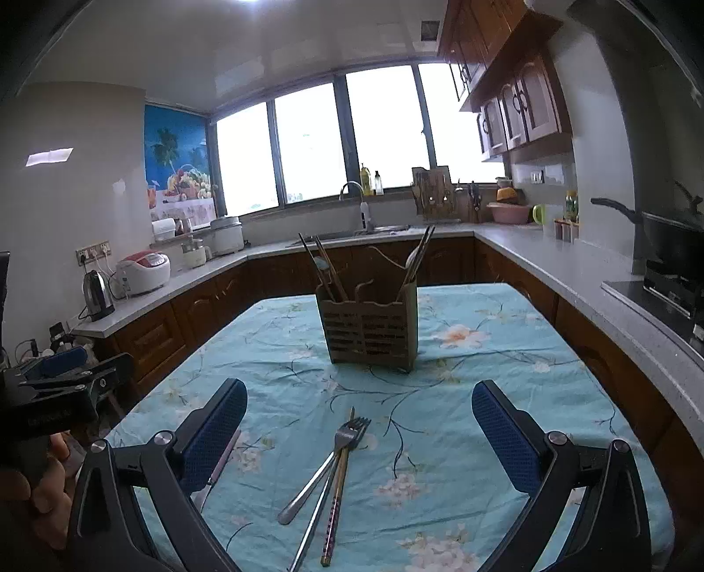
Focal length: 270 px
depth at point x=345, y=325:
40 cm.
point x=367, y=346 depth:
40 cm.
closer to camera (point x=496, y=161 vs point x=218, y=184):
Point x=496, y=161.
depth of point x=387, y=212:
188 cm.
